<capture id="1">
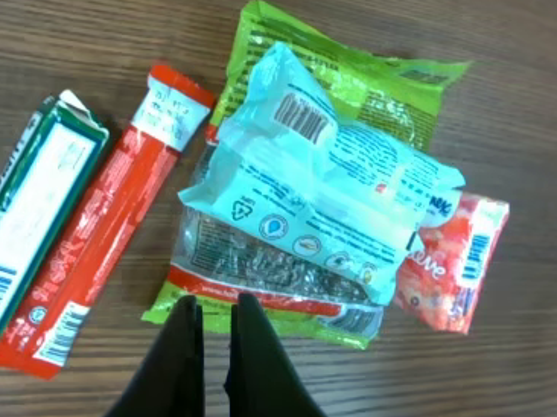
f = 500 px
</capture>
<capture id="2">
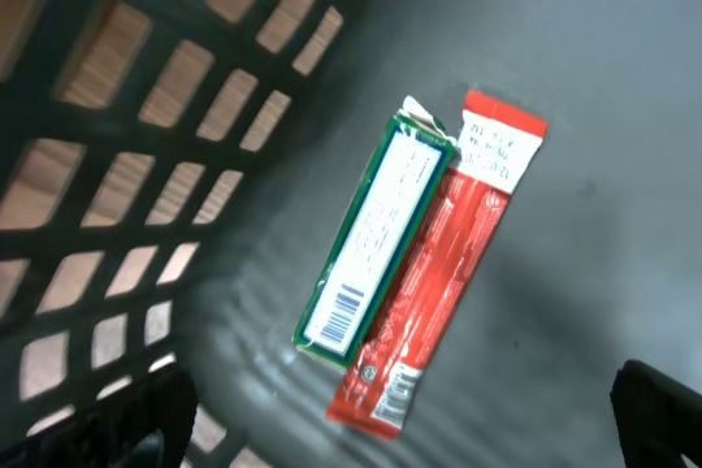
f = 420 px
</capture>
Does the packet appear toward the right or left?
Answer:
Right.
